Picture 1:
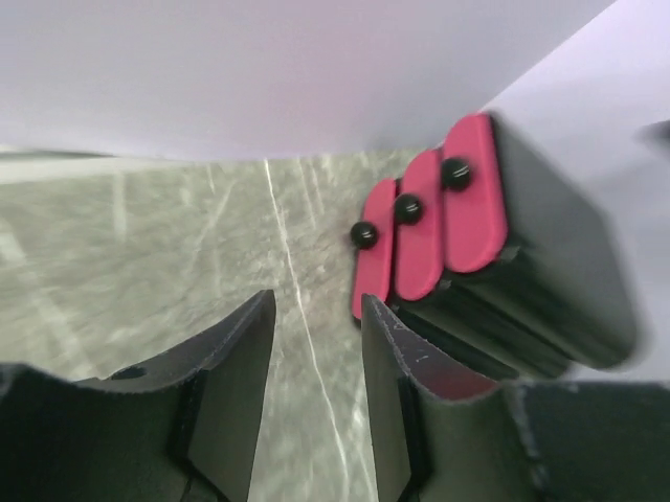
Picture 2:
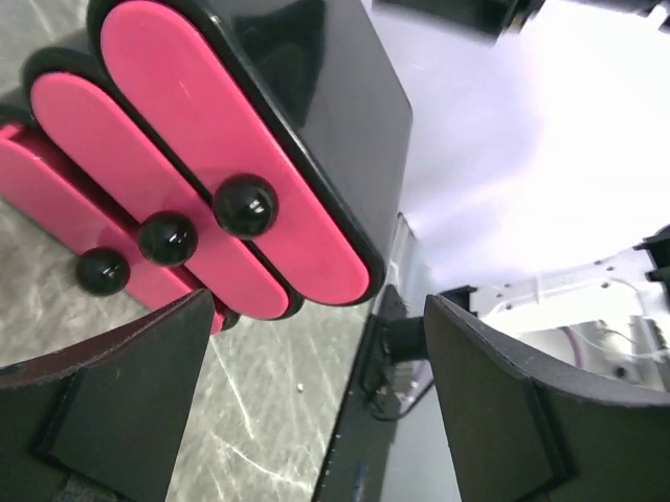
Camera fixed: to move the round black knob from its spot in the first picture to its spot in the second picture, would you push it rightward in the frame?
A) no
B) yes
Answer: A)
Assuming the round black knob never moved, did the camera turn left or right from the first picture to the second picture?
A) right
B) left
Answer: A)
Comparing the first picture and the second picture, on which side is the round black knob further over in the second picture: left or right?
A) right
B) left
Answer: B)
